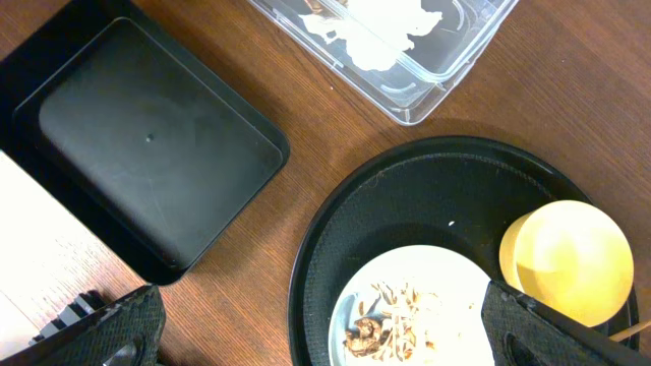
Operator: Laying a cloth over one half of the frame, left or right, which half leaves the part of the pale plate near column 441, row 272 covered?
[A] right
[B] left
Robot: A
Operator: For someone behind the camera facing the same way, is the round black tray near column 441, row 192 on their left-hand side?
[A] yes
[B] no
Robot: B
Operator: If this photo were printed as a transparency, would the pale plate near column 441, row 272 appear on the right or left when viewed face-down?
[A] left
[B] right
Robot: A
